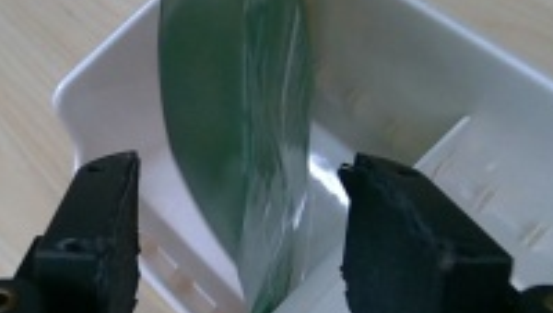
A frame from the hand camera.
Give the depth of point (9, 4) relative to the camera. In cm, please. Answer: Point (9, 4) sits about 36.4cm away.
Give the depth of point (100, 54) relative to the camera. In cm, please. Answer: Point (100, 54) sits about 23.3cm away.
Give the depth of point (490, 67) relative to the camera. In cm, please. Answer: Point (490, 67) sits about 23.1cm away.
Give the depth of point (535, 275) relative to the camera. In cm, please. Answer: Point (535, 275) sits about 28.1cm away.
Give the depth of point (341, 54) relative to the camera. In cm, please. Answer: Point (341, 54) sits about 29.0cm away.
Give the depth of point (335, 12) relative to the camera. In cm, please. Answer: Point (335, 12) sits about 27.2cm away.
